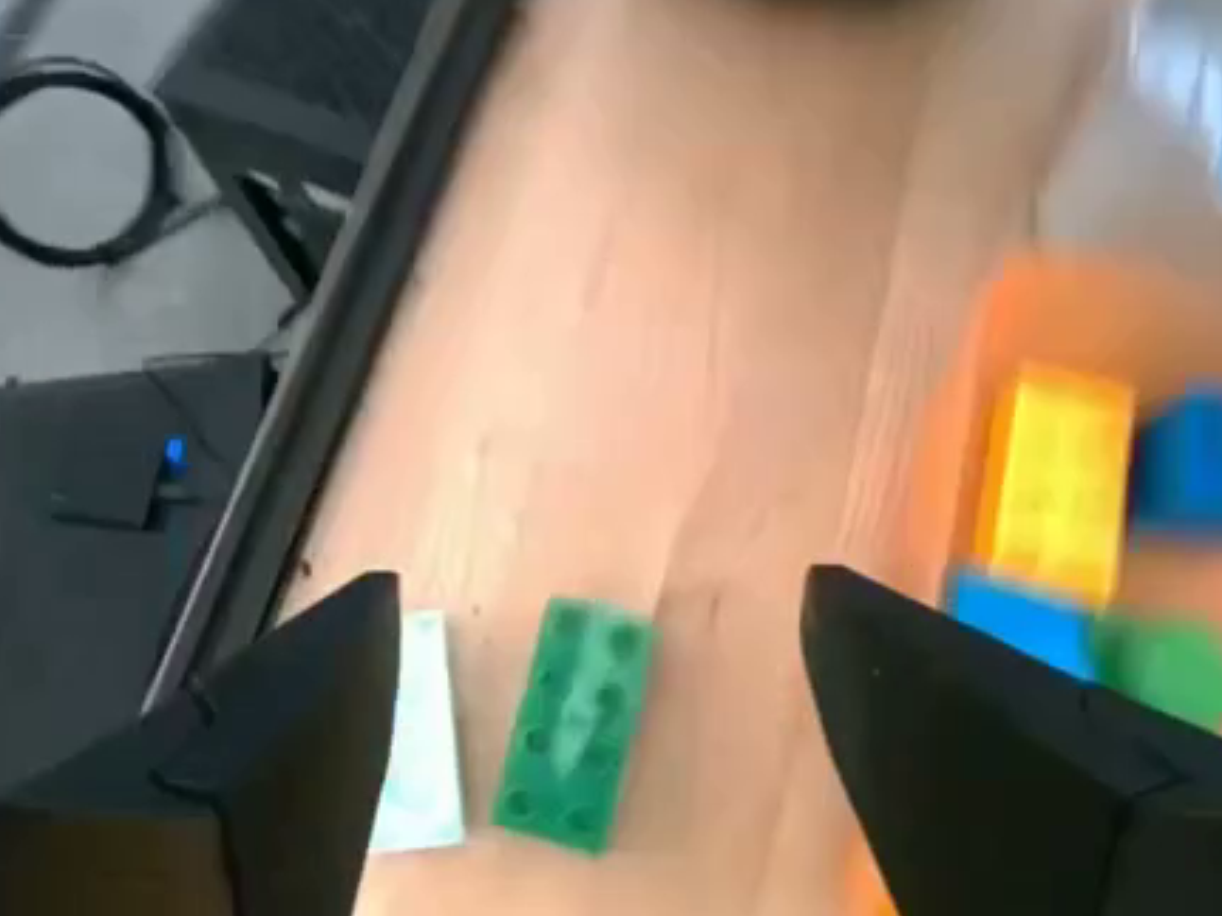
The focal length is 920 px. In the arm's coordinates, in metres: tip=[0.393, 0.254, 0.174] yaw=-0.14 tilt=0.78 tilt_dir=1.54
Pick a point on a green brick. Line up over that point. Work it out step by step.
Green brick: at (574, 727)
Spot straight below the gripper: (612, 737)
Gap right in the image ≈ -0.009 m
Gap up in the image ≈ 0.003 m
Image right, in the arm's axes = (cos(yaw), sin(yaw)) = (cos(-0.14), sin(-0.14)) = (0.990, -0.140)
Image up, in the arm's axes = (-sin(yaw), cos(yaw)) = (0.140, 0.990)
Move = gap right · image right + gap up · image up = -0.009 · (0.990, -0.140) + 0.003 · (0.140, 0.990) = (-0.008, 0.004) m
New position = tip + move = (0.393, 0.254) + (-0.008, 0.004) = (0.385, 0.258) m
Length of the move = √((-0.008)² + 0.004²) = 0.009 m
Lined up before moving (within 0.02 m)? 0.009 < 0.02, so yes
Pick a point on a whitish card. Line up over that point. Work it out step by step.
Whitish card: at (421, 741)
Spot straight below the gripper: (612, 737)
Gap right in the image ≈ -0.054 m
Gap up in the image ≈ 0.001 m
Image right, in the arm's axes = (cos(yaw), sin(yaw)) = (cos(-0.14), sin(-0.14)) = (0.990, -0.140)
Image up, in the arm's axes = (-sin(yaw), cos(yaw)) = (0.140, 0.990)
Move = gap right · image right + gap up · image up = -0.054 · (0.990, -0.140) + 0.001 · (0.140, 0.990) = (-0.053, 0.009) m
New position = tip + move = (0.393, 0.254) + (-0.053, 0.009) = (0.340, 0.263) m
Length of the move = √((-0.053)² + 0.009²) = 0.054 m
Lined up before moving (within 0.02 m)? 0.054 ≥ 0.02, so no
